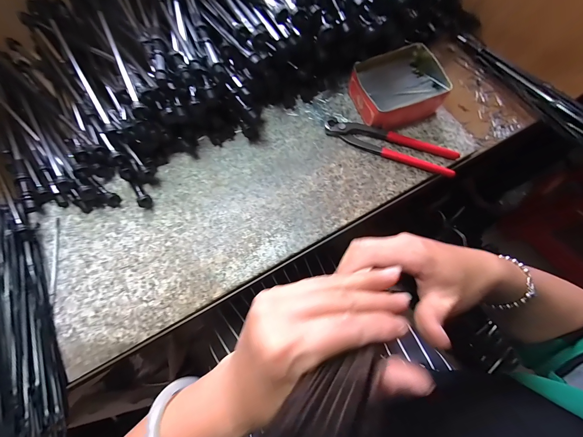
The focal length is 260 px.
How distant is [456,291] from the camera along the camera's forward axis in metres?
0.199

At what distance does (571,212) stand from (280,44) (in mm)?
1117

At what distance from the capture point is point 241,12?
350 millimetres

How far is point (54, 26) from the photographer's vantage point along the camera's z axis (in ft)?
1.300

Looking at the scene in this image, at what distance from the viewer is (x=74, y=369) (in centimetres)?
31.4

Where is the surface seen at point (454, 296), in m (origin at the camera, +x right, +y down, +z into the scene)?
(0.125, 0.060, 0.198)

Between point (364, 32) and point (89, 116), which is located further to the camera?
point (89, 116)

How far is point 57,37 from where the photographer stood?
389mm

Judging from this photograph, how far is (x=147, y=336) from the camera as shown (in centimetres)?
32.1

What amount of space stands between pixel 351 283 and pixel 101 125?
0.393 metres

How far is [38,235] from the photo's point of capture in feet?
1.180

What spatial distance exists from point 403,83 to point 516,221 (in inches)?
42.41

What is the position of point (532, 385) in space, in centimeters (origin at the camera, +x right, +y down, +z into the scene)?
(23.8, 16.5, 25.6)

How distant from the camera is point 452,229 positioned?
3.044 ft

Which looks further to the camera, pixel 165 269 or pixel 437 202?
pixel 437 202

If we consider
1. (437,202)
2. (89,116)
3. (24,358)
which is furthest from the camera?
(437,202)

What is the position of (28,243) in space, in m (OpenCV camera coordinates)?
(-0.356, 0.033, 0.350)

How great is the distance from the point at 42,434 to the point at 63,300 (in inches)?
5.59

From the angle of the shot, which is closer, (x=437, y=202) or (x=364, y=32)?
(x=364, y=32)

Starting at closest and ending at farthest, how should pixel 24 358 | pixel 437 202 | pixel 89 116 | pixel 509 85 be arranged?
pixel 24 358
pixel 89 116
pixel 509 85
pixel 437 202

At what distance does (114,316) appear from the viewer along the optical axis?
32.9 cm

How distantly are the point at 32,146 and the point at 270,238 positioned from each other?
0.395 metres

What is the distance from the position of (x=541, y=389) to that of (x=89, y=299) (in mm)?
512
